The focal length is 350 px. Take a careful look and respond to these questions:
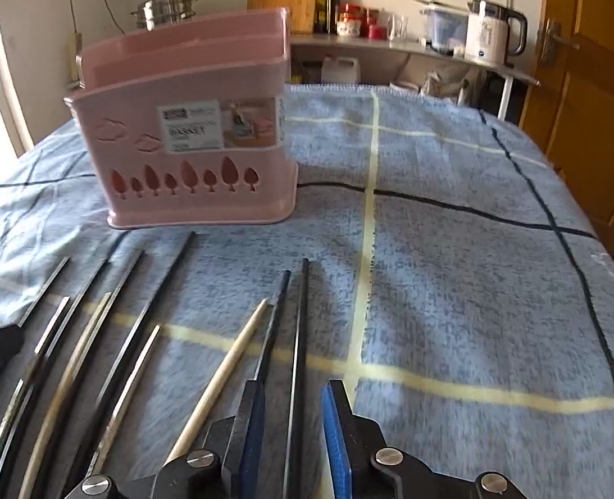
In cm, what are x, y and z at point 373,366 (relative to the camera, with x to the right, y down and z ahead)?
(3.1, 5.2, 14.8)

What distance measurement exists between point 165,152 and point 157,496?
0.655ft

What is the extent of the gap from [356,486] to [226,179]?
19.9 cm

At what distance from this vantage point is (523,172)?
1.041ft

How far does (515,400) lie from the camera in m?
0.131

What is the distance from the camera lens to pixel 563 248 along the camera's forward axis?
217 mm

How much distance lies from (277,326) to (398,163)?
0.672 feet

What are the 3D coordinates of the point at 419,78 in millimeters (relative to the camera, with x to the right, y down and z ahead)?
(497, -774, 1353)

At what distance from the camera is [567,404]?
0.414 feet

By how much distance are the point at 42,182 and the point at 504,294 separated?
45.8 centimetres

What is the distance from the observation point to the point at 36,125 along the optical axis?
106.2 cm

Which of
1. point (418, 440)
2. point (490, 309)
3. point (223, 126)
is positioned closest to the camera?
point (418, 440)

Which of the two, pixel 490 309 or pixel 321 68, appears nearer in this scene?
pixel 490 309

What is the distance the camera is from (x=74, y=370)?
0.142 m

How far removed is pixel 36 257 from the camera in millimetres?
211

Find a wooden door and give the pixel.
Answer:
[613,68]

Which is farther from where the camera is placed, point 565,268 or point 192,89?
point 565,268

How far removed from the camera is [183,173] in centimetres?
21.8
